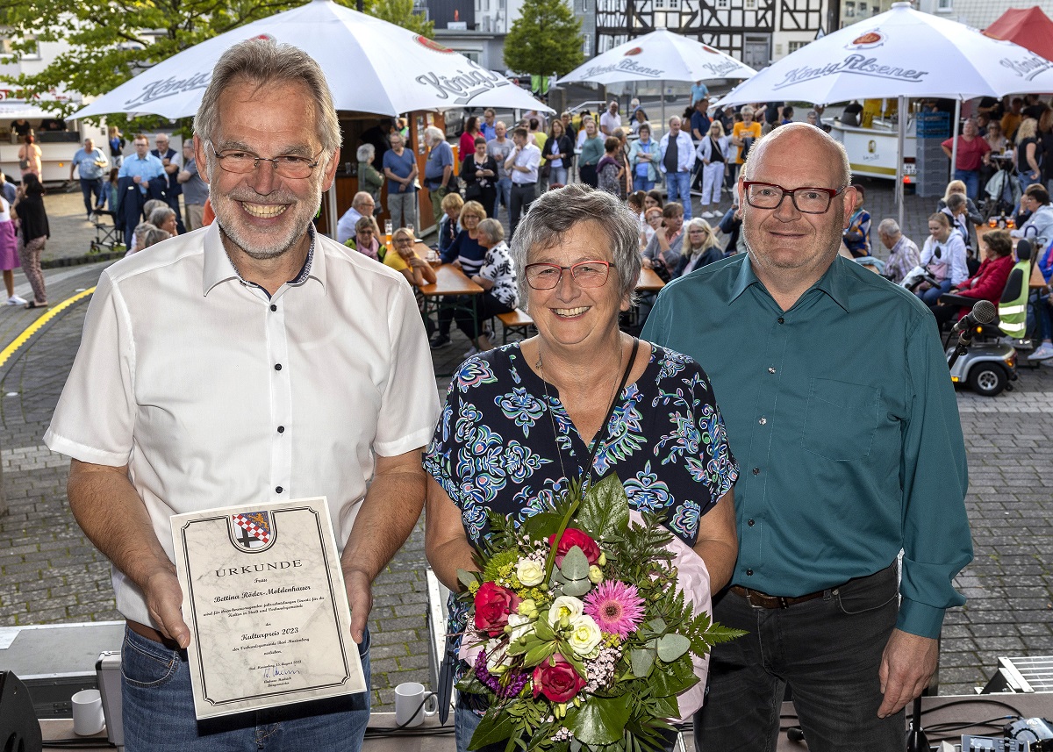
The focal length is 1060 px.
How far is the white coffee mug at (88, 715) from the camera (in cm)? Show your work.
Edge pixels: (88, 689), (88, 736)
Real size: about 18.1 cm
Size in the image = 736 - 689 = 47 px
Depth = focal length * real size / size in the image = 1060 * 18.1 / 47 = 408.2 cm
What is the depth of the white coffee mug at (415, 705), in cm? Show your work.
Edge pixels: (414, 682), (414, 727)
Real size: about 18.0 cm
Size in the image = 727 - 682 = 45 px
Depth = focal length * real size / size in the image = 1060 * 18.0 / 45 = 424.0 cm
